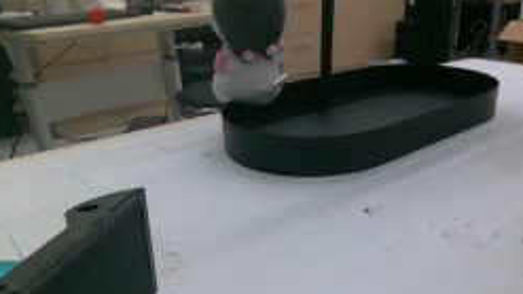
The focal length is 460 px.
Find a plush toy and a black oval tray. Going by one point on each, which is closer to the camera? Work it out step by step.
Plush toy: pixel (248, 3), depth ≈ 34.0 cm
Black oval tray: pixel (371, 113), depth ≈ 46.8 cm
Depths: 34.0 < 46.8
Closer: plush toy
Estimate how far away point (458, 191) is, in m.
0.303
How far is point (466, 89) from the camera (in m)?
0.504
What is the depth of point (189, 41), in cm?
216.3
